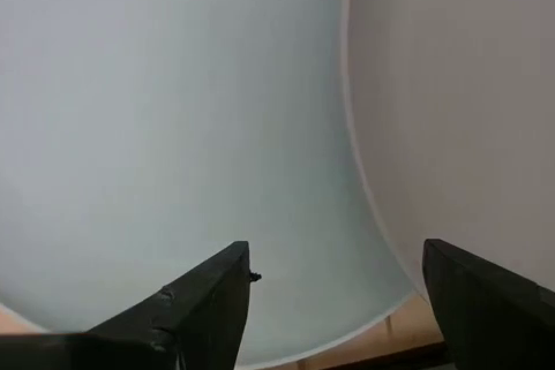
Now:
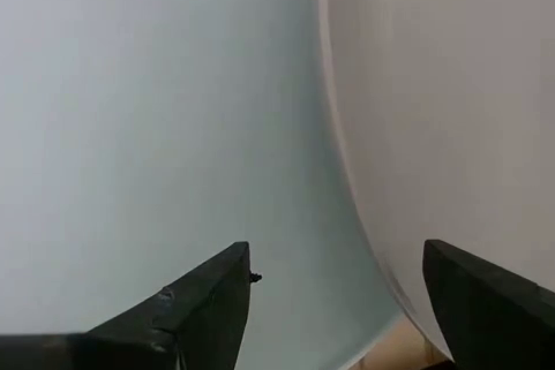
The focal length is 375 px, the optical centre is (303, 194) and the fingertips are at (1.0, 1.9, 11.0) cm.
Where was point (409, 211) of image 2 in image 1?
[422, 208]
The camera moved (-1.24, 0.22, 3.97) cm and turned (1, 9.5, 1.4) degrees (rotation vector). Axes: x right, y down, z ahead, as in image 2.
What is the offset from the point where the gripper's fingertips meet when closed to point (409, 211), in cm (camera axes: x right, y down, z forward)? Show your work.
Same point in image 1: (422, 208)
Lens distortion: small
With the camera's turn undone = (422, 208) rotated by (-1, -9.5, -1.4) degrees = (357, 212)
Disparity in x = 357 - 409 = -52 px
Pixels from centre = 357 - 303 = 54 px
Depth = (focal length * move right - pixels from centre * move ahead) / disparity = (375 * (-1.24) - 54 * 3.97) / (-52) = (-465 - 214.38) / (-52) = -679.38 / (-52) = 13.1 cm
Right of the camera = (x - centre x) * depth / focal length = (409 - 303) * 13.1 / 375 = 3.7 cm
Down from the camera = (y - centre y) * depth / focal length = (211 - 194) * 13.1 / 375 = 0.6 cm
From the fingertips = (right, down, depth) - fingertips = (3.7, 0.6, 13.1) - (1.0, 1.9, 11.0) = (2.7, -1.3, 2.1) cm
Between the fingers? no
